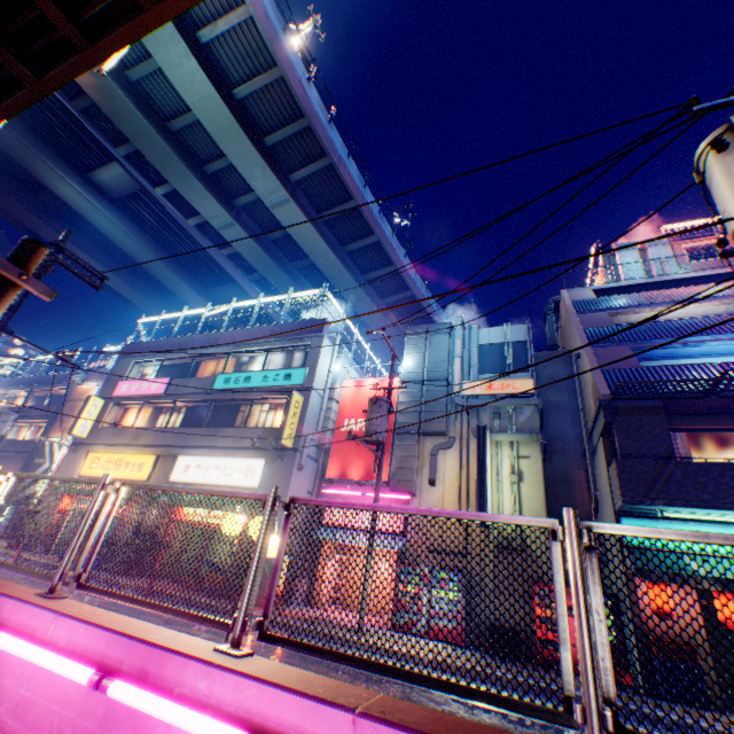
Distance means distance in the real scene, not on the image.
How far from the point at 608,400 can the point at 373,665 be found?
11374mm

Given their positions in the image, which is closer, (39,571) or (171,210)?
(39,571)

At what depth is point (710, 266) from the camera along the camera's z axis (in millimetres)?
19172

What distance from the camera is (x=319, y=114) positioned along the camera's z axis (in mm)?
22969

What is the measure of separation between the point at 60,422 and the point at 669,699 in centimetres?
3676

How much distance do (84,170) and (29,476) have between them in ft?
111

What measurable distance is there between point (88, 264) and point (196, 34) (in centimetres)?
1504

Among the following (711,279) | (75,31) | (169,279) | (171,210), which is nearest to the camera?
(75,31)

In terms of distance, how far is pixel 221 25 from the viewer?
18.5m

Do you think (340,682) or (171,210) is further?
(171,210)

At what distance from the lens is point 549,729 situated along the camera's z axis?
6.16 meters

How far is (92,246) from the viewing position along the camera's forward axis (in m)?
35.9

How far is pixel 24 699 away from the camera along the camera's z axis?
3.06 metres

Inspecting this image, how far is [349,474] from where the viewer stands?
53.2 feet

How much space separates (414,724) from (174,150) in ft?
97.3

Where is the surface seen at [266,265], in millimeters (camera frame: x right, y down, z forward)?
(-8643, -8742, 31609)

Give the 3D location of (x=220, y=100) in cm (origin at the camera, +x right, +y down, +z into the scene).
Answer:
(-809, -1475, 2030)

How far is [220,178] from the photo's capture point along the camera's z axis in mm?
26438

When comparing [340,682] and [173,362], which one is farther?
[173,362]

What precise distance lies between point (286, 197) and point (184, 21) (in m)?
9.62

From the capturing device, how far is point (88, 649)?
3.06 metres

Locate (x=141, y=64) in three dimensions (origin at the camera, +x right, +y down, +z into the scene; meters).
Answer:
(-12.54, -16.82, 20.42)

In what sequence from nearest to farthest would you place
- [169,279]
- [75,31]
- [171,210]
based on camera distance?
[75,31]
[171,210]
[169,279]
